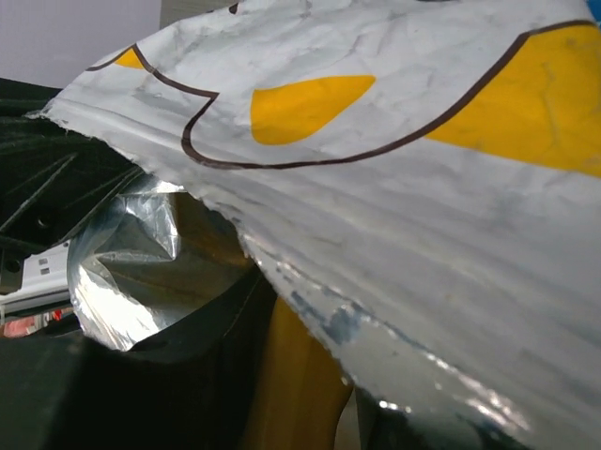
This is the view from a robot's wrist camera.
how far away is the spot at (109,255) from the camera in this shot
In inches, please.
7.3 in

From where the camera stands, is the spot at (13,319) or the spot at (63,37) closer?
The spot at (13,319)

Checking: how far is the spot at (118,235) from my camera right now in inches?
7.4 in

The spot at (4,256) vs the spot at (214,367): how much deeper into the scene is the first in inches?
4.2 in

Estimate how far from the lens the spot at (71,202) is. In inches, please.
7.0 in

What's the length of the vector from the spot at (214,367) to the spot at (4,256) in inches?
6.0 in

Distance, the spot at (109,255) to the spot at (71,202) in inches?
1.1 in

